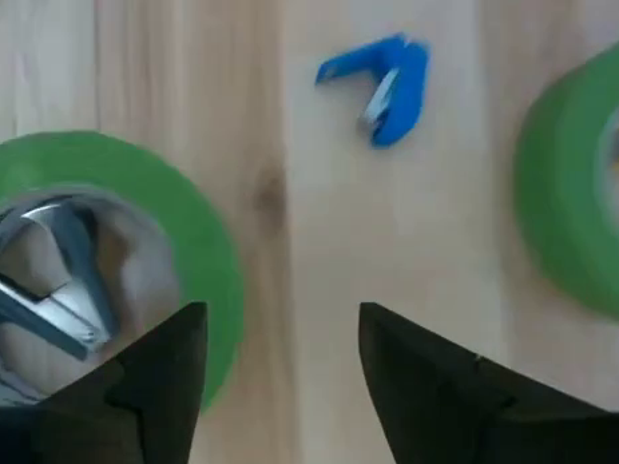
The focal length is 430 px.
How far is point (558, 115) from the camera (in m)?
0.163
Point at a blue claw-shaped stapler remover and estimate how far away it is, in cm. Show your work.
Position in the image: (393, 58)
Edges: (356, 49), (419, 116)
Size in the image = √((419 − 356)² + (116 − 49)²) = 92 px
Real size ≈ 3.7 cm
Distance from the camera = focal length × real size ÷ size in the image = 430 × 3.7 ÷ 92 = 17.3 cm
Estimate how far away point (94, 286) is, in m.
0.149
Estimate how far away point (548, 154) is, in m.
0.163
